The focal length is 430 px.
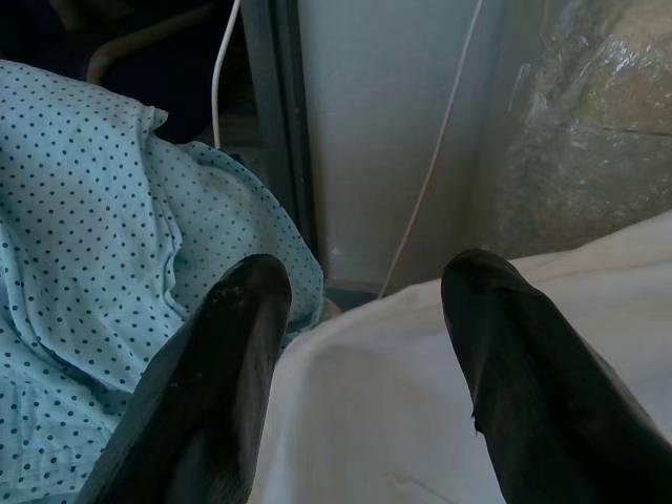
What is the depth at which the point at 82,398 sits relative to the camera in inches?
6.91

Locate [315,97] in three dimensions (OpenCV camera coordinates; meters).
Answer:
(-0.043, -0.272, 0.753)

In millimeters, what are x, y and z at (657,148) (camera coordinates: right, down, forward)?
(147, -47, 195)

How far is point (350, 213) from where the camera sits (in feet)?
2.897

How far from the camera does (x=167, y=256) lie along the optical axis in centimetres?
20.1

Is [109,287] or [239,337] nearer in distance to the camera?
[239,337]

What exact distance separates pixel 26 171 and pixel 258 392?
18.9cm

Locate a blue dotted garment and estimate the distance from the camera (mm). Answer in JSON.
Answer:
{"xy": [84, 240], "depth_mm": 197}

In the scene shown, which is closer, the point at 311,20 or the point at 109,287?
the point at 109,287

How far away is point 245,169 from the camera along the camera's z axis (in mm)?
262

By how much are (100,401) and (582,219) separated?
0.821 ft

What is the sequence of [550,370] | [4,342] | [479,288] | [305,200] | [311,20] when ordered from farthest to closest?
1. [305,200]
2. [311,20]
3. [4,342]
4. [479,288]
5. [550,370]

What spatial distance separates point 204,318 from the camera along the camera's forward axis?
0.070 metres

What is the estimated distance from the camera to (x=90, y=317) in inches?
7.37

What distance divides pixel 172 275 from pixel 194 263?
24mm

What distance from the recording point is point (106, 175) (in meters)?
0.210

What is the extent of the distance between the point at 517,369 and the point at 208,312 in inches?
1.99

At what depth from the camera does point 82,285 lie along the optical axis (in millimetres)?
190
